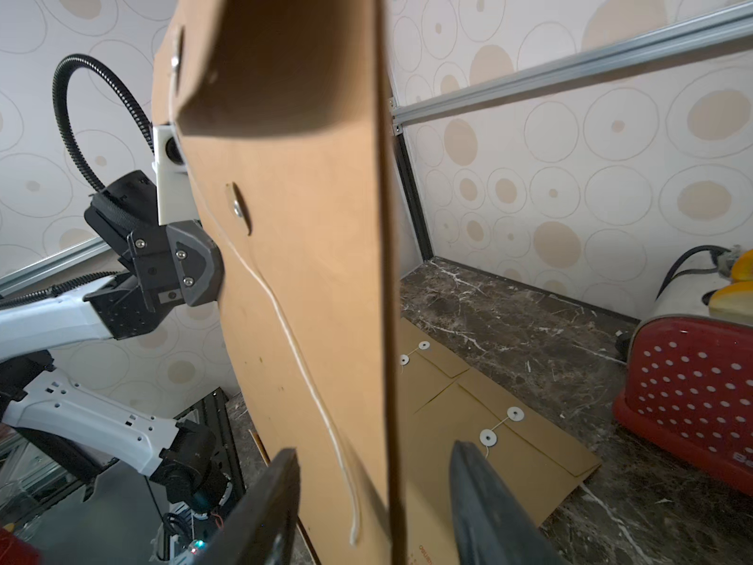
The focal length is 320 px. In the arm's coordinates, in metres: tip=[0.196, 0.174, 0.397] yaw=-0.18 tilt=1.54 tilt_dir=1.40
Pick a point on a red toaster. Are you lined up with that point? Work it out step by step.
Red toaster: pixel (732, 406)
Spot straight below the gripper: (378, 461)
Error right in the image ≈ 0.301 m
Error up in the image ≈ 0.171 m
Image right, in the arm's axes = (cos(yaw), sin(yaw)) = (cos(-0.18), sin(-0.18)) = (0.984, -0.179)
Image up, in the arm's axes = (-sin(yaw), cos(yaw)) = (0.179, 0.984)
Move = error right · image right + error up · image up = 0.301 · (0.984, -0.179) + 0.171 · (0.179, 0.984) = (0.327, 0.114) m
Goal = tip + move = (0.196, 0.174) + (0.327, 0.114) = (0.523, 0.288) m
Distance to move = √(0.327² + 0.114²) = 0.346 m
Lined up (within 0.02 m)? 0.346 ≥ 0.02, so no
